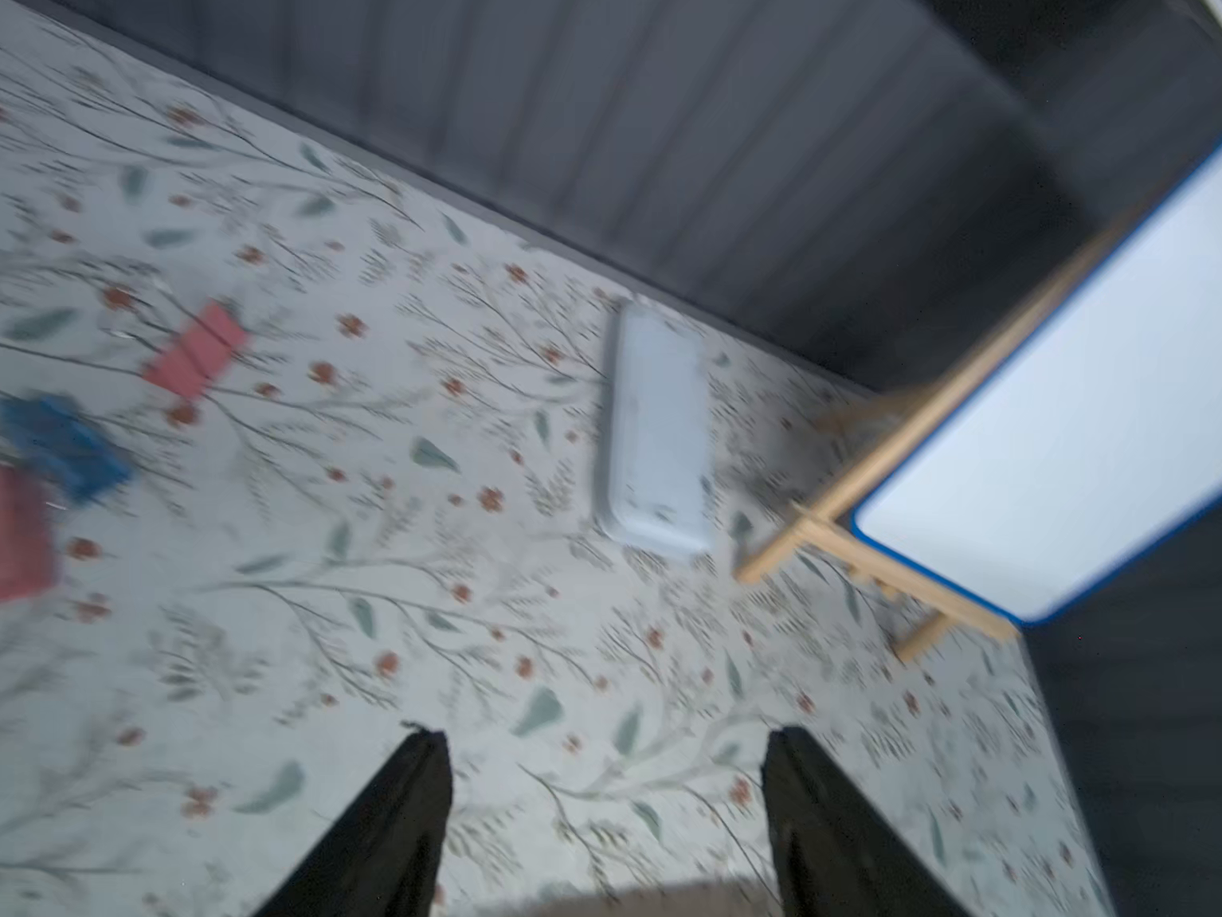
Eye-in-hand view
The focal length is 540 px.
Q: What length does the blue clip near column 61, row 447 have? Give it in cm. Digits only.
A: 5.7
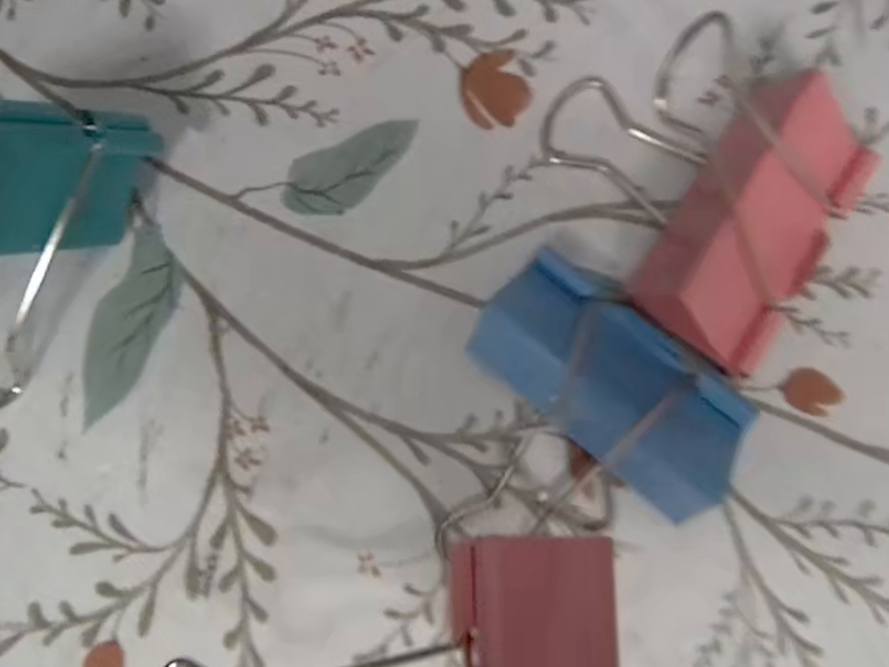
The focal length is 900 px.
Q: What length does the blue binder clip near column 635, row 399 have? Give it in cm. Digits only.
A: 5.3
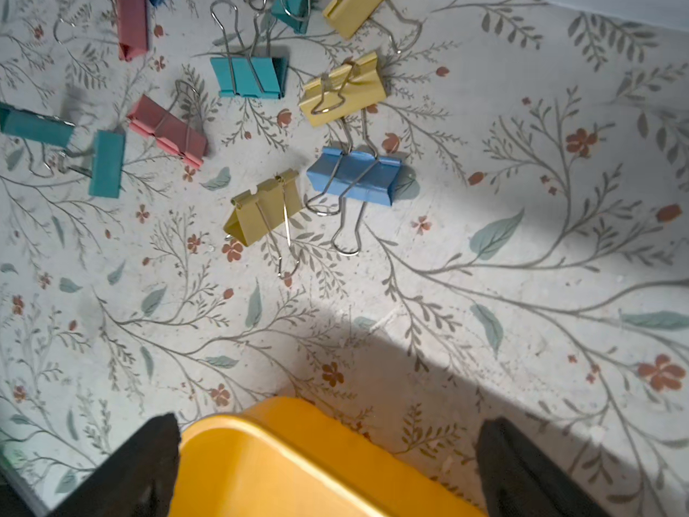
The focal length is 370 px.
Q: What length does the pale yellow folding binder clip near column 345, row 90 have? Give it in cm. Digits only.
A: 5.4
